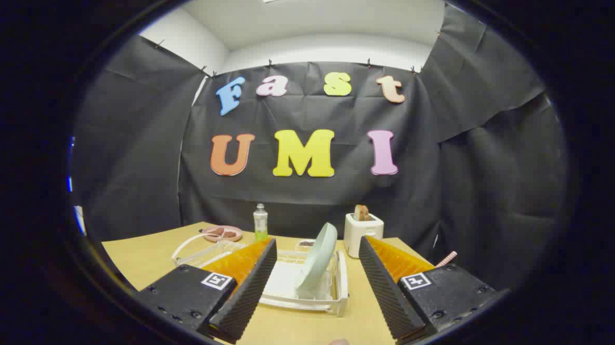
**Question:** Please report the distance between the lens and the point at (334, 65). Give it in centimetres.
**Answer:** 103.0 centimetres.

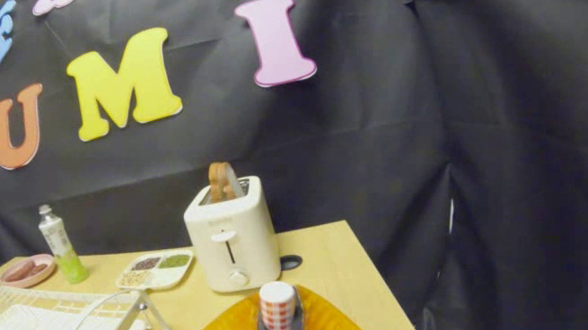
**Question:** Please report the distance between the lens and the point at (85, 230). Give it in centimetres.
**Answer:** 70.7 centimetres.

